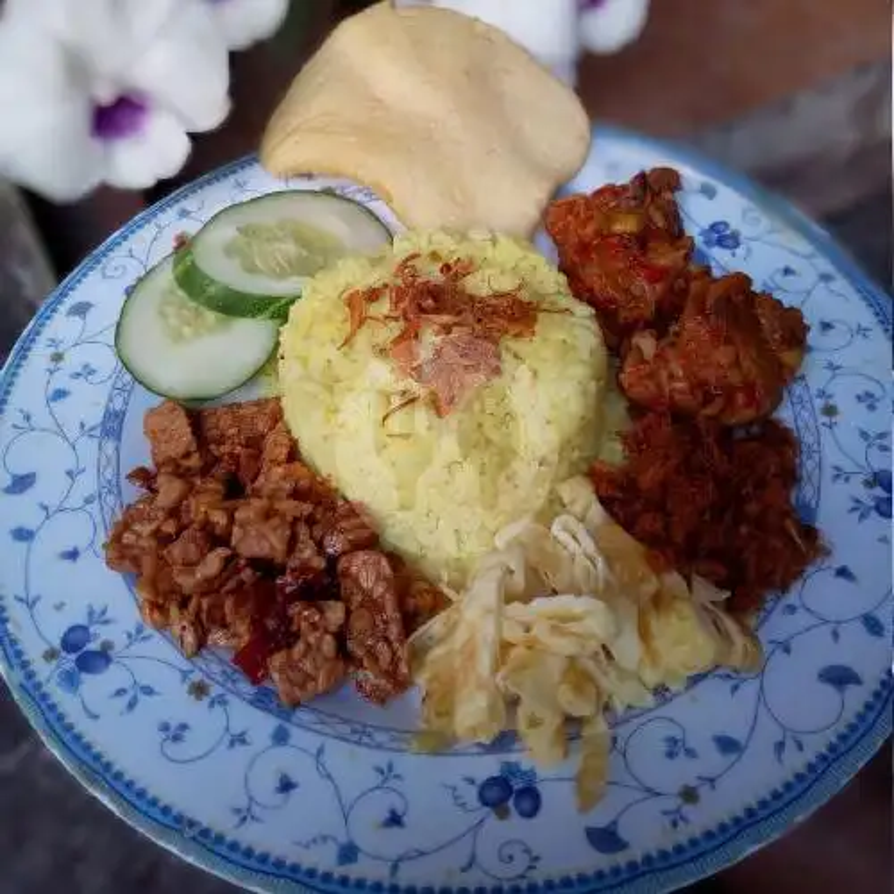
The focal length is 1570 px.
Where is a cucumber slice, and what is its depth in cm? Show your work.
Position in the image: (272, 251)
Edge pixels: (177, 283), (372, 213)
Size in the image = √((372 − 177)² + (283 − 213)²) = 207 px
Physical size ≈ 5.8 cm
Depth = focal length × physical size / size in the image = 1570 × 5.8 / 207 = 44.0 cm
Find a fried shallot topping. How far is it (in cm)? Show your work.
Position in the image: (444, 328)
Edge pixels: (345, 299), (530, 337)
Size in the image = √((530 − 345)² + (337 − 299)²) = 189 px
Physical size ≈ 4.8 cm
Depth = focal length × physical size / size in the image = 1570 × 4.8 / 189 = 39.9 cm
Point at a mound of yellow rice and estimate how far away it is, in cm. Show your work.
Position in the image: (458, 447)
Edge pixels: (283, 351), (594, 455)
Size in the image = √((594 − 283)² + (455 − 351)²) = 328 px
Physical size ≈ 8.5 cm
Depth = focal length × physical size / size in the image = 1570 × 8.5 / 328 = 40.7 cm
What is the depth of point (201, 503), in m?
0.395
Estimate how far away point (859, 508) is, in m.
0.398
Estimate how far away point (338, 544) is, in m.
0.393
